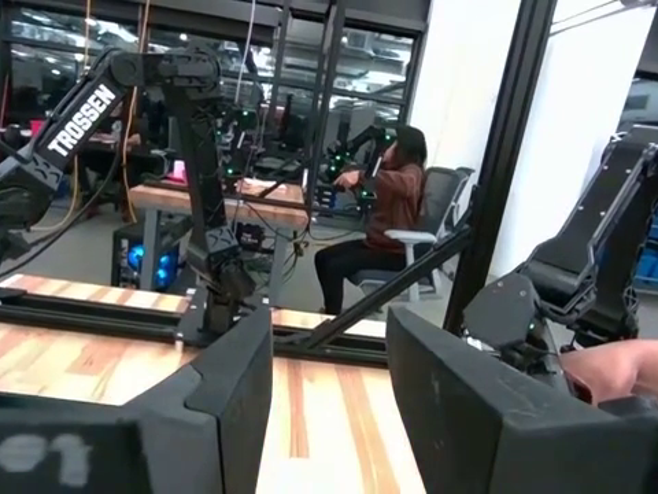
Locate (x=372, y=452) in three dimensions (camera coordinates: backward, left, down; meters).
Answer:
(-0.501, -0.048, 0.231)

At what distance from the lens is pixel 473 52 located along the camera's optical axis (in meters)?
3.611

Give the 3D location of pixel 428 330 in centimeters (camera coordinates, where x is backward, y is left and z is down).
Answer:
(-9.3, -2.0, 1.7)

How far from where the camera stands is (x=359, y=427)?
54.1 cm

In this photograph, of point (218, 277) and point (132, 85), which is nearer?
point (132, 85)

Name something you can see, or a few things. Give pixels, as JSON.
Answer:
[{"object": "person", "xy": [390, 206]}]

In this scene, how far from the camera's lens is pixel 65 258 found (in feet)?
9.930

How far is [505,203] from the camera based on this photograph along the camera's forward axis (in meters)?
0.649

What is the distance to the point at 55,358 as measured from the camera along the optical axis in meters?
0.548

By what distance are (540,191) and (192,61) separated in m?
3.739

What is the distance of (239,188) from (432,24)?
9.237 feet

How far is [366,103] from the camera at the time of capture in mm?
4139

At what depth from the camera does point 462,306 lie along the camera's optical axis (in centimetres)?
67.8

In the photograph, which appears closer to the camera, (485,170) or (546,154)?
(485,170)

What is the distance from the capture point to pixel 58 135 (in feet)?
1.477

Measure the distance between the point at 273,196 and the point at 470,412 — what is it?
6.453 ft

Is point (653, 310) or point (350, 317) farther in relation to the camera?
point (653, 310)

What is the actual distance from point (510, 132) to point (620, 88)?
3.539 m
